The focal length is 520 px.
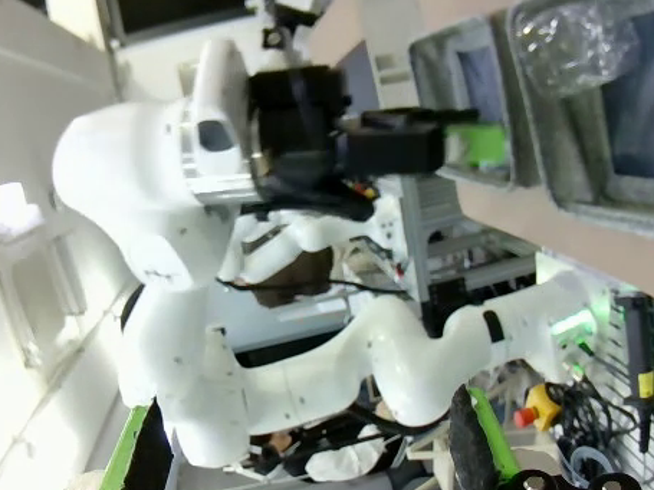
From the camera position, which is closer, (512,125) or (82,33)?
(512,125)

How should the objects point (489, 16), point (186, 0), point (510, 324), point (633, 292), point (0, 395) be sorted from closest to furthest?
point (489, 16) → point (633, 292) → point (510, 324) → point (0, 395) → point (186, 0)

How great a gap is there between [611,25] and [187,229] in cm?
44.2

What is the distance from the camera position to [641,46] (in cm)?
40.7

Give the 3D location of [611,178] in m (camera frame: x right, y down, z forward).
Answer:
(0.304, -0.073, 0.505)

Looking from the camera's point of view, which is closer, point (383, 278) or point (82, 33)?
point (383, 278)

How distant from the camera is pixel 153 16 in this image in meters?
5.45

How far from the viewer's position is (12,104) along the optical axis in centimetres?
302.2

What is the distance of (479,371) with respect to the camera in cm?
82.2

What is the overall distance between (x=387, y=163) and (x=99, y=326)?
371.8 cm

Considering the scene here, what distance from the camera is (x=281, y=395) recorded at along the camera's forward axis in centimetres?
77.5

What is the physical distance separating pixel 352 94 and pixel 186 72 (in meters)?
4.13

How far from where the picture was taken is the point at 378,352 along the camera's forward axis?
0.82 meters

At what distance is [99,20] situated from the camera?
4886 mm

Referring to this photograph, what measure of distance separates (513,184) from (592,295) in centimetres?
34.5

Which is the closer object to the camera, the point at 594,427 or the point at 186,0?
the point at 594,427

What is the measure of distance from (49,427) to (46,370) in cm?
37.2

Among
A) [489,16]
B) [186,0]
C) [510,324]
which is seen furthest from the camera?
[186,0]

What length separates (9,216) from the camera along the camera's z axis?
2713 mm

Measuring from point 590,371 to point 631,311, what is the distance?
0.17 meters

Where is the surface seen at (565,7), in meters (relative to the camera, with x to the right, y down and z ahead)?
(0.251, -0.246, 0.472)

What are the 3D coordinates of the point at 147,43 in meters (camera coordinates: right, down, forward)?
(-2.009, -2.334, 5.516)

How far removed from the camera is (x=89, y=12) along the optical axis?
480.9 centimetres
